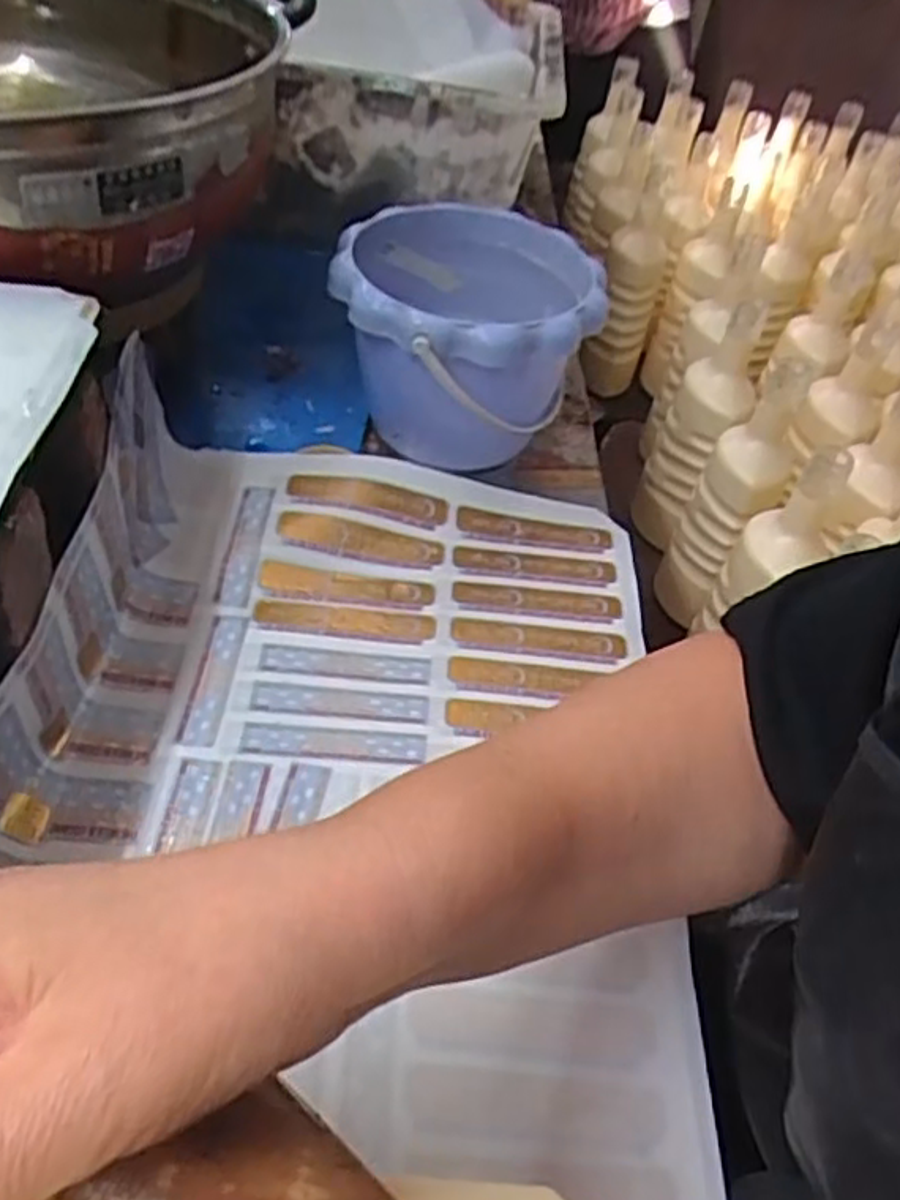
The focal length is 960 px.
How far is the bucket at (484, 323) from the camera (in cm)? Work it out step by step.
Endpoints: (328, 293), (607, 293)
True size ≈ 17.2 cm
Apparent size = 607 - 328 = 279 px
Distance from the camera = focal length · true size / apparent size = 960 · 17.2 / 279 = 59.2 cm
